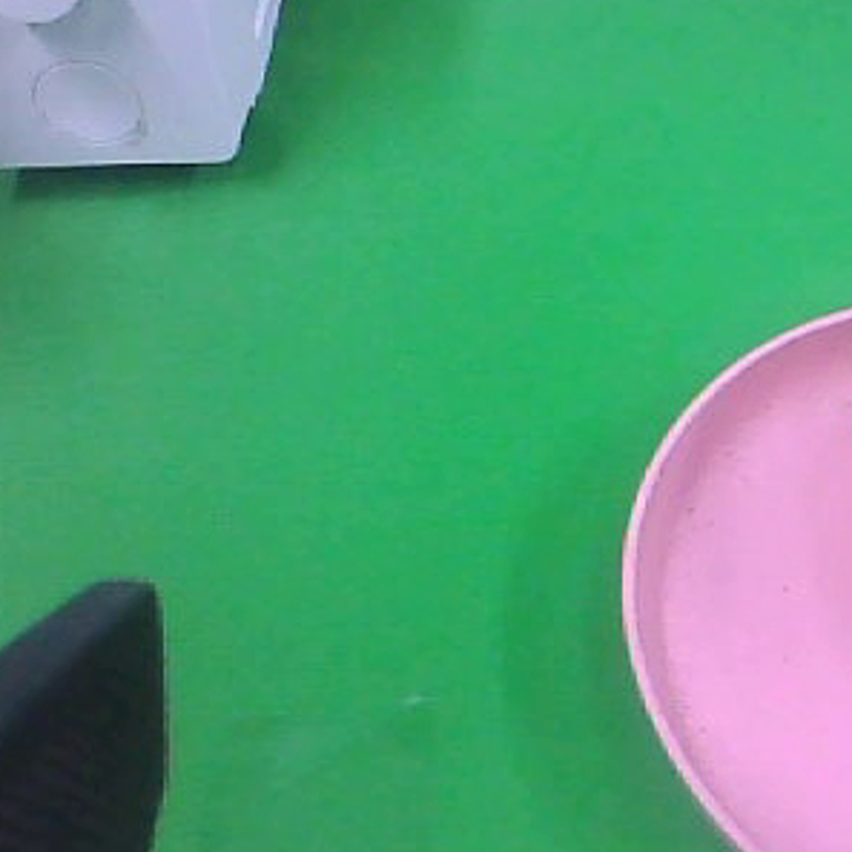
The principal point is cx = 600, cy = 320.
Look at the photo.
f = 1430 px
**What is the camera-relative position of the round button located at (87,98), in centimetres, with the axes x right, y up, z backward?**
(-17.3, 7.4, -48.6)

